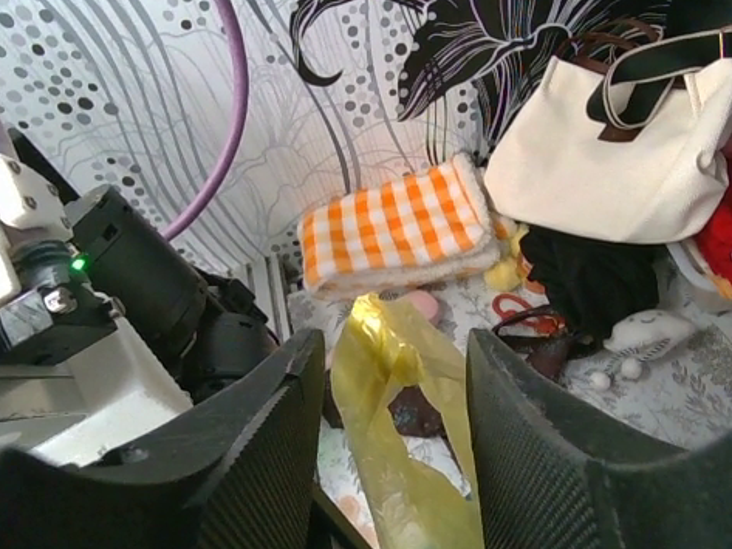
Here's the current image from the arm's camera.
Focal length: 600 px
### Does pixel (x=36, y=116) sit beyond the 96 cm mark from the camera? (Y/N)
N

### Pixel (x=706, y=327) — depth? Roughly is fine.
68 cm

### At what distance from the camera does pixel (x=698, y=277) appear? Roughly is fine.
61 cm

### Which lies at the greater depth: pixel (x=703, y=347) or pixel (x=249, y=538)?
Pixel (x=703, y=347)

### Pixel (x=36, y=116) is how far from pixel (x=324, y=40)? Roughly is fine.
33 cm

